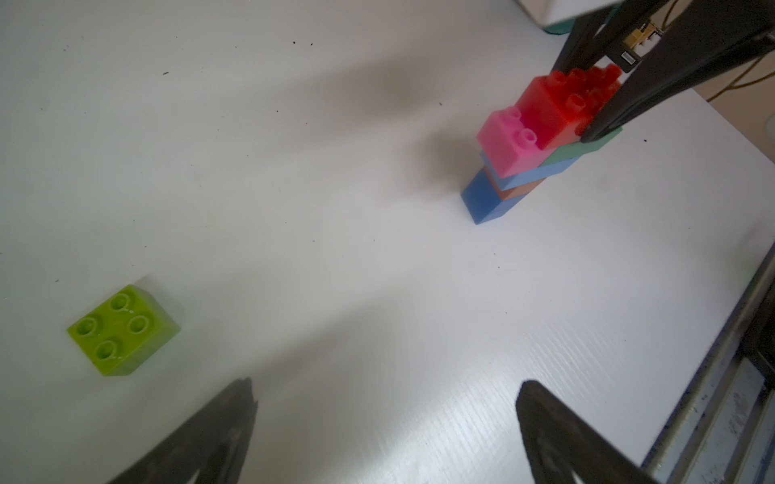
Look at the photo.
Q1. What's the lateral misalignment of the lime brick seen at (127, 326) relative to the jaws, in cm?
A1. Left 13.6 centimeters.

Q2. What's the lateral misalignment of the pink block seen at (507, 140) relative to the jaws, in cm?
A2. Right 7.2 centimeters.

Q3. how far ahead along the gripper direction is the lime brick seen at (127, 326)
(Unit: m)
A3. ~0.046 meters.

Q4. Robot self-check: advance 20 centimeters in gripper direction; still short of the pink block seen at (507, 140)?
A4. No.

